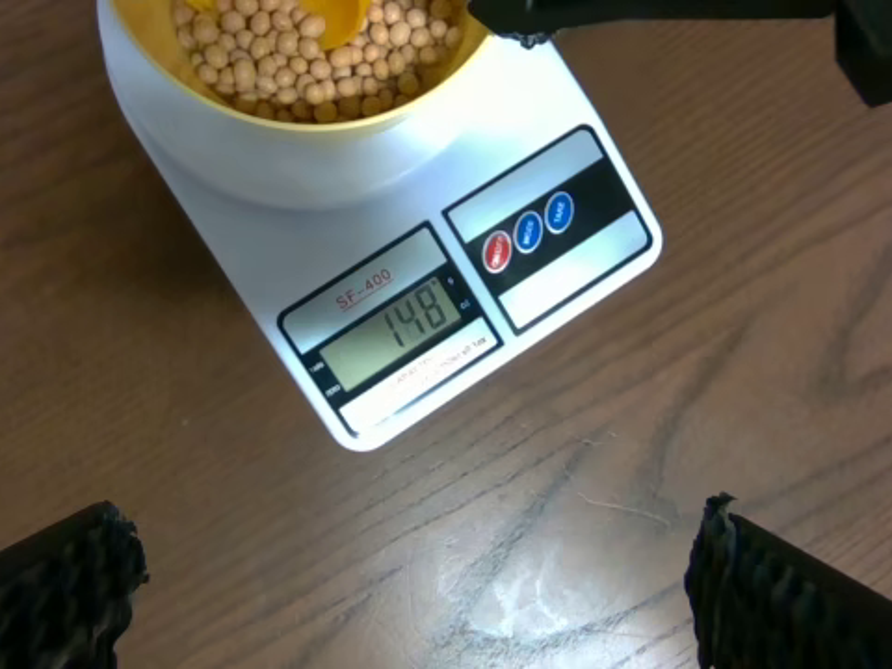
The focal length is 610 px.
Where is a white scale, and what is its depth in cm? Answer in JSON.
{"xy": [404, 287], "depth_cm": 22.3}
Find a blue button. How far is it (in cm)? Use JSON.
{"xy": [560, 205], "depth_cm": 23.0}
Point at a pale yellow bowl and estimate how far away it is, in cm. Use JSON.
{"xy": [168, 62], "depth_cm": 16.7}
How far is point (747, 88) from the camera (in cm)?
25.8
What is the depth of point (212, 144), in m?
0.19
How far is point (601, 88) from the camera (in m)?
0.25
